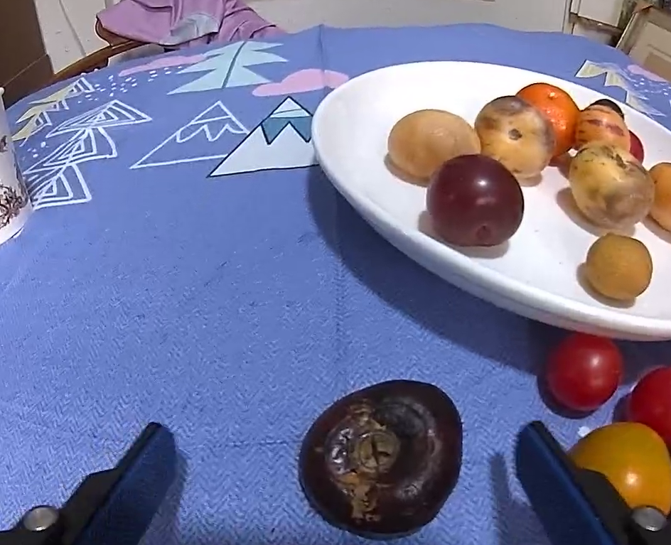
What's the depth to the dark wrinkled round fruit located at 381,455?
Its depth is about 10.0 centimeters.
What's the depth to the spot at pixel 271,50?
Its depth is about 40.0 centimeters.
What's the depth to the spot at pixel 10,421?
Its depth is about 13.0 centimeters.
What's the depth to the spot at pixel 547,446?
Its depth is about 8.9 centimeters.
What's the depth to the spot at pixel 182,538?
Its depth is about 10.5 centimeters.
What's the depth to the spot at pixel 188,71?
Its depth is about 37.7 centimeters.
